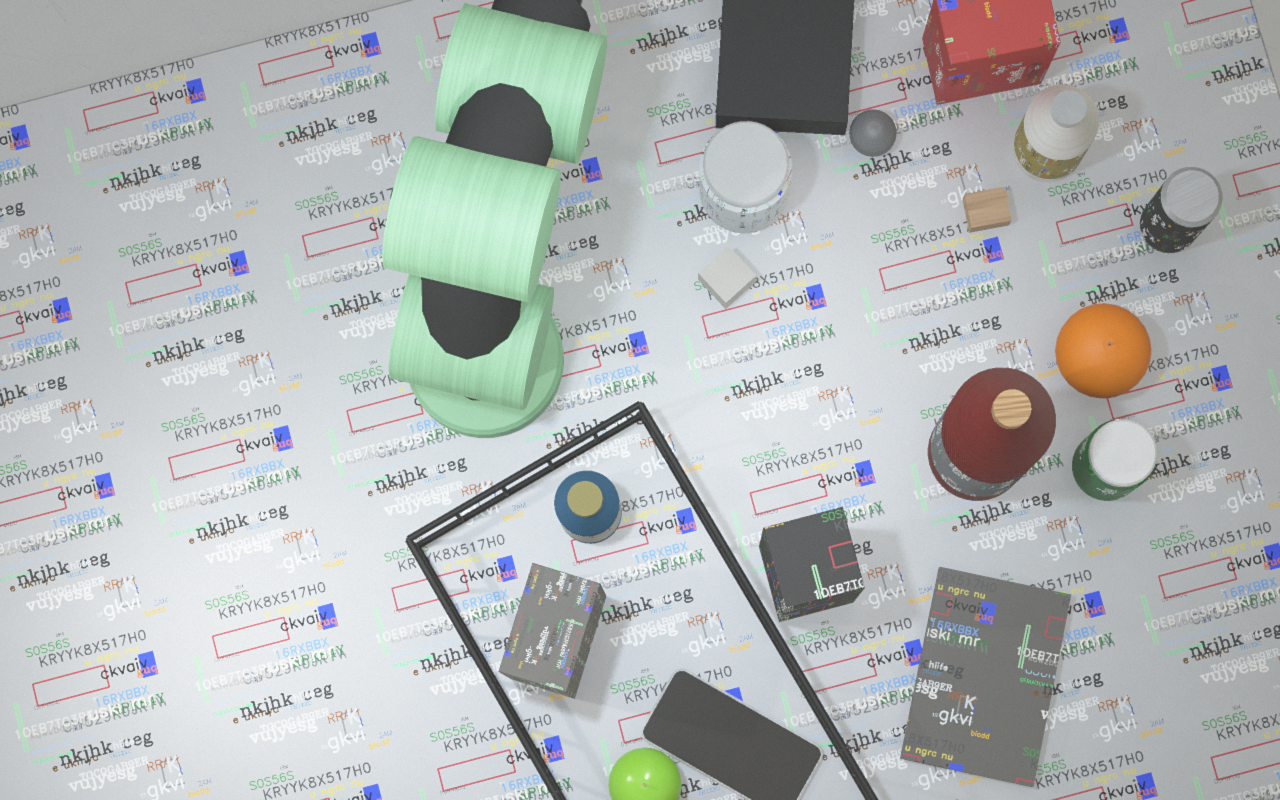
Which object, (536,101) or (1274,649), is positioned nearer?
(536,101)

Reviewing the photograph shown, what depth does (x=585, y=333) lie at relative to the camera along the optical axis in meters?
2.693

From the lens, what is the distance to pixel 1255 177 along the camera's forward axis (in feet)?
8.855

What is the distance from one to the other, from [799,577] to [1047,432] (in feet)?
0.776

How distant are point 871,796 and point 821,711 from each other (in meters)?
0.084

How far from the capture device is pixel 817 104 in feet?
8.744

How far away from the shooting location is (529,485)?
2.676 meters

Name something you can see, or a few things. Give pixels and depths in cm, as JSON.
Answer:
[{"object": "cube", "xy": [727, 277], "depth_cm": 266.0}, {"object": "jar", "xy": [1114, 459], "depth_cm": 255.3}]

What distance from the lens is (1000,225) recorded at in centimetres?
269.0

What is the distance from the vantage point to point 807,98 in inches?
104.96

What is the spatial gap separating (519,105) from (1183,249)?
677 millimetres

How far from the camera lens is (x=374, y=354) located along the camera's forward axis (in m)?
2.695

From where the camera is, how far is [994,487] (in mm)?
2546

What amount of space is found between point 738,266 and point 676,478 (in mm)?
198

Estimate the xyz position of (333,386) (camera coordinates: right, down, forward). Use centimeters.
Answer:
(-27.7, -1.2, 269.2)

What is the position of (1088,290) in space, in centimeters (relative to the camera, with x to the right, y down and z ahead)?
(40.5, -9.9, 268.9)

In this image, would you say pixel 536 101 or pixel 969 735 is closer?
pixel 536 101
